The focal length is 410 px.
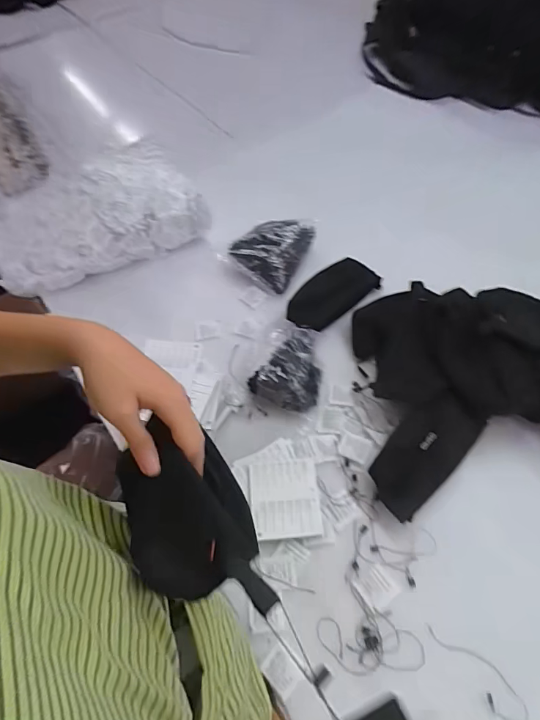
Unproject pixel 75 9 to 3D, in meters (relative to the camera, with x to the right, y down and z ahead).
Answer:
(-0.758, -1.373, 1.553)

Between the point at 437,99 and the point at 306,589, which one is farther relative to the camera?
the point at 437,99

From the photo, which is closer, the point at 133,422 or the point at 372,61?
the point at 133,422

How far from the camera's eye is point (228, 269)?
80.4cm

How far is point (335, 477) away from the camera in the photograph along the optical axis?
587 millimetres

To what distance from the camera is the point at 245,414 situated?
638 mm

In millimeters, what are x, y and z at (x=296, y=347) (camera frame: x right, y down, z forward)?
(41, -21, 625)

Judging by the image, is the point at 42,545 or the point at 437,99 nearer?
the point at 42,545

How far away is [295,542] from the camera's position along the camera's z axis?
1.751 ft

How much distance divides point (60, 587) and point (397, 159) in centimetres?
153.9

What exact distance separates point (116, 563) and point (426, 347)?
1.666ft

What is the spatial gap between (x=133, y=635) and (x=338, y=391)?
17.57 inches

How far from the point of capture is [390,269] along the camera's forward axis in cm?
185.7

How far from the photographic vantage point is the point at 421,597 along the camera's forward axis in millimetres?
503

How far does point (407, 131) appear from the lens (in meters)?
1.256

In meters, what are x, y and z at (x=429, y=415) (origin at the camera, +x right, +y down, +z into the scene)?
(0.228, 0.078, 0.588)

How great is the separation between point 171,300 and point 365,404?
1.450ft

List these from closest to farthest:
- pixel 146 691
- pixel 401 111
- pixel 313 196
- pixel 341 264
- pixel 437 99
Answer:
pixel 146 691, pixel 341 264, pixel 437 99, pixel 401 111, pixel 313 196

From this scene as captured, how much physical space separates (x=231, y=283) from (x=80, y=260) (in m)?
0.289

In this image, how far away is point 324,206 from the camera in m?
1.934

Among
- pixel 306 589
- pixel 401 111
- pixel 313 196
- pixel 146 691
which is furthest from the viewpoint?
pixel 313 196

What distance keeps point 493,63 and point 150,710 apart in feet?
4.813

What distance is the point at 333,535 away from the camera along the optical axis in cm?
54.1
